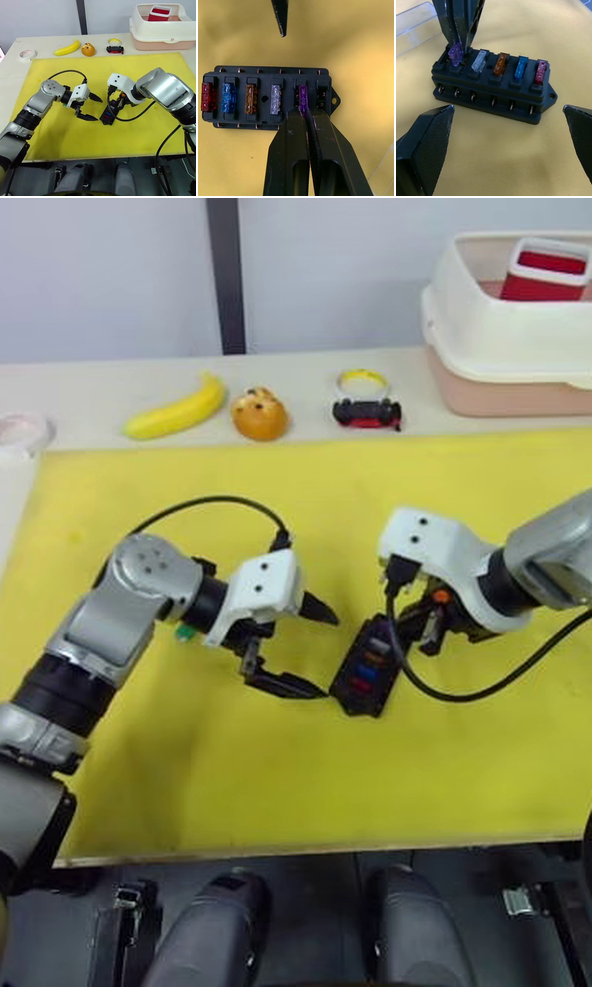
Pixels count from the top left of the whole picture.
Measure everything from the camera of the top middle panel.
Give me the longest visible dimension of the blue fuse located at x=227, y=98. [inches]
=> I'd say 0.9 in.
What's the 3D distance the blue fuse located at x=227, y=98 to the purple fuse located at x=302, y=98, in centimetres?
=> It comes to 5.5 cm.
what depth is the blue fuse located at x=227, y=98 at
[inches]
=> I'd say 4.6 in.
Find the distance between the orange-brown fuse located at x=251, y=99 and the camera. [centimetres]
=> About 11.8 cm from the camera.
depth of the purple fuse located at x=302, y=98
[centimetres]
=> I'd say 10.6 cm.
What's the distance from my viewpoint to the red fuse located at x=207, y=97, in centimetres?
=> Somewhere near 11.8 cm.
